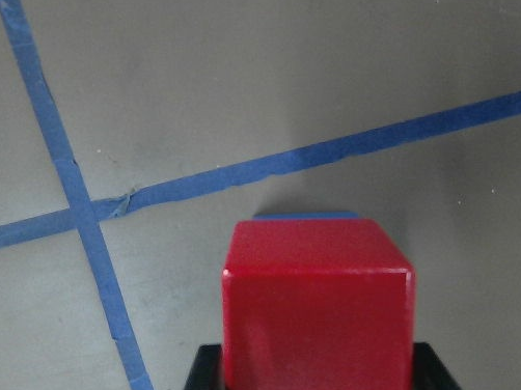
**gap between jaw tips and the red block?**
roughly 5 cm

